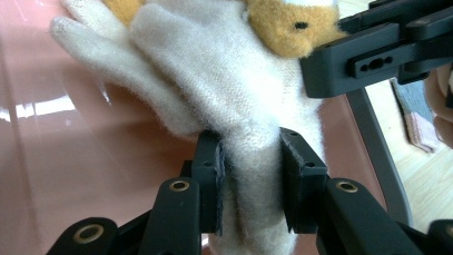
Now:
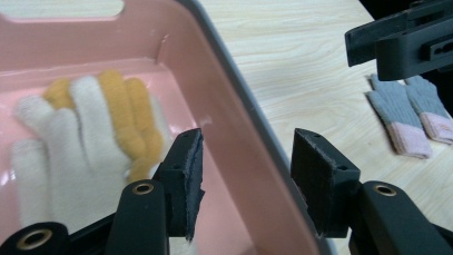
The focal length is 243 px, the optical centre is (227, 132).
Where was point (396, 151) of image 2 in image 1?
[410, 140]
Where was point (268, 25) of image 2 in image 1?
out of view
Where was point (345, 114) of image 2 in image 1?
[373, 94]
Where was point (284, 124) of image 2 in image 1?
hidden
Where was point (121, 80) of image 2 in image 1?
out of view
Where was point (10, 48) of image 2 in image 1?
out of view
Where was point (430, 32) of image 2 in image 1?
moved
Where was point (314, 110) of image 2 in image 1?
hidden
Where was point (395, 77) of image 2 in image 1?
moved
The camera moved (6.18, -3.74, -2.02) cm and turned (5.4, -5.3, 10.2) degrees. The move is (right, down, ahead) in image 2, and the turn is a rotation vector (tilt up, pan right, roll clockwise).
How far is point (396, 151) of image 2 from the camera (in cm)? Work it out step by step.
Match in image 1: (410, 140)
Lens distortion: small
Corrected for the turn = (410, 140) rotated by (-5.4, 5.3, -10.2) degrees = (449, 127)
Disparity in x = 449 − 396 = 53 px
Pixels from centre = 449 − 227 = 222 px
Depth = (focal length × move right − pixels from centre × move ahead) ÷ disparity = (243 × 6.18 − 222 × (-2.02)) ÷ 53 = (1501.74 − (-448.44)) ÷ 53 = 1950.18 ÷ 53 = 36.8 cm
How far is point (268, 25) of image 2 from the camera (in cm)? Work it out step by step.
Match in image 1: out of view, so can't triangulate
Depth by eye ≈ 38.9 cm
